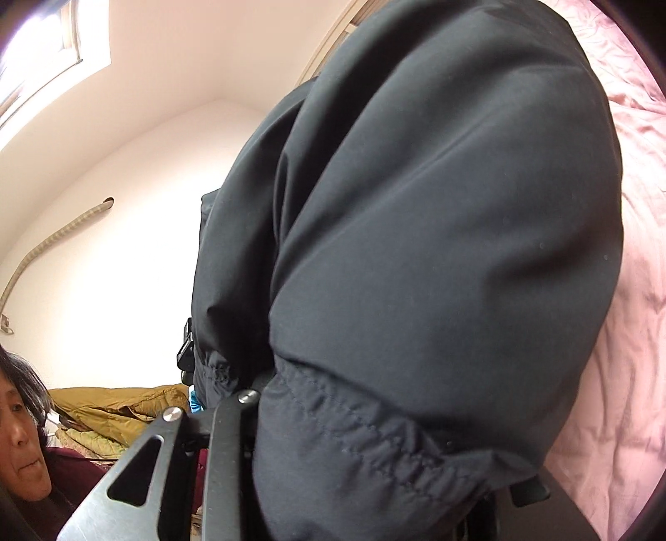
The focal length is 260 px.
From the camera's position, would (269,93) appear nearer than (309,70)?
No

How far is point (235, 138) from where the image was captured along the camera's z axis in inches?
48.75

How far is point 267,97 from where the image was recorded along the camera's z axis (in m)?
1.22

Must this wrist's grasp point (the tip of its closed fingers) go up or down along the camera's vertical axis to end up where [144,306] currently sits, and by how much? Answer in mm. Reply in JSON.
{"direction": "down", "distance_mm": 83}

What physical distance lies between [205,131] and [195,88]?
0.958 ft

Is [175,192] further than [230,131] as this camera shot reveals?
No

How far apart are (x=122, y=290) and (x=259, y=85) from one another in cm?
130.5

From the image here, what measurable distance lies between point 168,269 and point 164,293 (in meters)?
0.11

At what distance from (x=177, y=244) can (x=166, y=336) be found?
1.348 ft

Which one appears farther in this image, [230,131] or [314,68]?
[230,131]

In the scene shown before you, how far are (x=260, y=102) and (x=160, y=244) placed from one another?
1030 millimetres

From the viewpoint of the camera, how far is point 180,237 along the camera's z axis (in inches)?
41.22

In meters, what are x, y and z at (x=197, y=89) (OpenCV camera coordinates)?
(-0.764, -1.098, 1.026)

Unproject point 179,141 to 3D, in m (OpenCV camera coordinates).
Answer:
(-0.840, -0.767, 1.091)

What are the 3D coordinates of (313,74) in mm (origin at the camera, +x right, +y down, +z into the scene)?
(-87, -1084, 1033)

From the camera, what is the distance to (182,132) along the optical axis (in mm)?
1101

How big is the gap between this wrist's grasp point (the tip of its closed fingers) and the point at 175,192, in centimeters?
130.6

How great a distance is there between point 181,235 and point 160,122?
76.1 centimetres

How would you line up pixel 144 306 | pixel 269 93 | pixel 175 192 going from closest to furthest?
pixel 144 306 → pixel 175 192 → pixel 269 93

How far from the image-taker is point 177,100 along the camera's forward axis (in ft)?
3.25

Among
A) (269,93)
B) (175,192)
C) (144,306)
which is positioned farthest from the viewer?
(269,93)

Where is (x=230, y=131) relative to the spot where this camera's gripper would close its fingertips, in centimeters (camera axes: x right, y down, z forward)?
(-57.9, -89.7, 110.1)

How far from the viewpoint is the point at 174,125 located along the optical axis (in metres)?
1.08

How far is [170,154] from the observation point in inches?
41.79

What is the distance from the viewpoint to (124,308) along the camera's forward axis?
856mm

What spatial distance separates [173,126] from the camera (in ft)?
3.54
